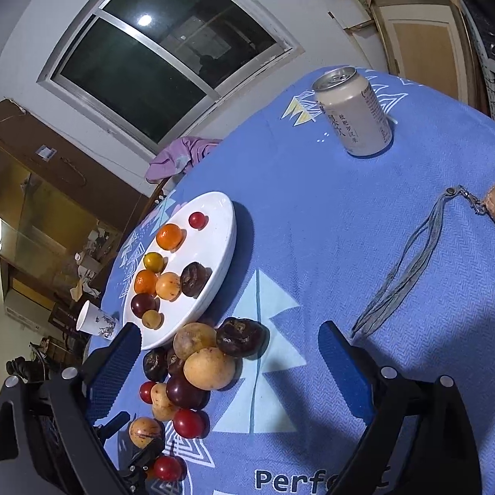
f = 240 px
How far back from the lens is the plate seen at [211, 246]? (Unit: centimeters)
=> 32.8
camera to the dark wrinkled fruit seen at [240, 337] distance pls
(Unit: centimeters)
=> 18.5
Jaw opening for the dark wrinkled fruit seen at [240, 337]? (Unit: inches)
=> 1.6
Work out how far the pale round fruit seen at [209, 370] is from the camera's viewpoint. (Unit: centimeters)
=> 17.8
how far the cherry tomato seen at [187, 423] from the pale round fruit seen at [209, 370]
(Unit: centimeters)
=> 6.3
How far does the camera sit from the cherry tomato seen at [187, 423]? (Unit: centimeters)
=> 17.4
